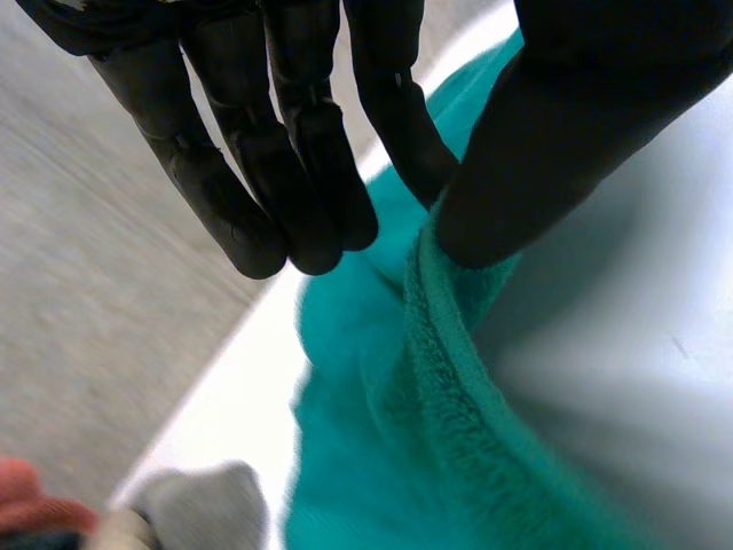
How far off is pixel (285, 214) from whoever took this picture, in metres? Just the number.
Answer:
0.123
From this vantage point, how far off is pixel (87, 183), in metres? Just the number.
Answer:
0.548
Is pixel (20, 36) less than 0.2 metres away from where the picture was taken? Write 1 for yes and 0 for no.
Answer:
0
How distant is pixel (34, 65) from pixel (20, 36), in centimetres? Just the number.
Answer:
3.2
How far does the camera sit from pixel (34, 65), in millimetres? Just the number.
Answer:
517
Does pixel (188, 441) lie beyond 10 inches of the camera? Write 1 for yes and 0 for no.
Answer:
1
